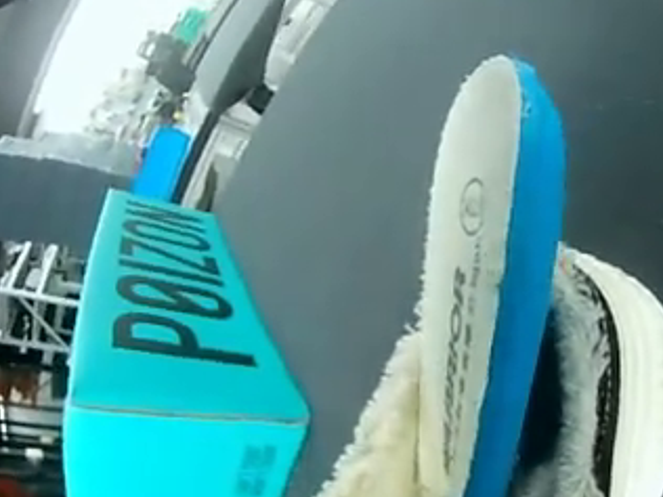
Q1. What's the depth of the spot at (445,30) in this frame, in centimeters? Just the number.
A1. 28.4

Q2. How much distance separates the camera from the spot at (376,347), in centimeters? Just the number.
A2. 23.5

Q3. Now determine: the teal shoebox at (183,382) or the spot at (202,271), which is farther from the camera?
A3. spot at (202,271)

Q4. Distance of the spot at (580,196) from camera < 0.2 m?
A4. yes

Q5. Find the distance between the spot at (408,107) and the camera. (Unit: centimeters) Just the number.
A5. 28.4

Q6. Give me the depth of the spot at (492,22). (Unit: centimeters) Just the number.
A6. 24.6

